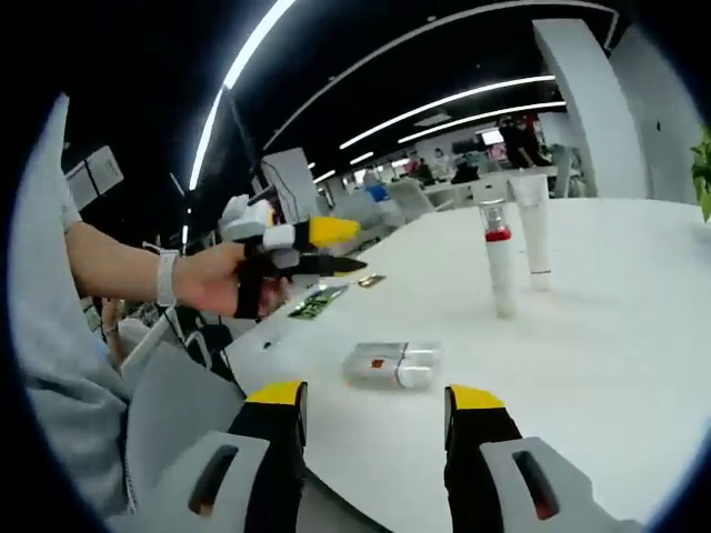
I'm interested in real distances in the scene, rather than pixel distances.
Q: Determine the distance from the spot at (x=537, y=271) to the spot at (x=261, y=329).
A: 63 cm
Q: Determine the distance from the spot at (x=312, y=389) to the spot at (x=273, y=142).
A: 500 cm
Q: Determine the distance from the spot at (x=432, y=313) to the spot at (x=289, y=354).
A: 28 cm
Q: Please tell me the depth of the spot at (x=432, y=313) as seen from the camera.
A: 39 cm
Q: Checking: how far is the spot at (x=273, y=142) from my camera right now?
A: 391 cm
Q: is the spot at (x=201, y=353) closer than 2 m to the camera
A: yes
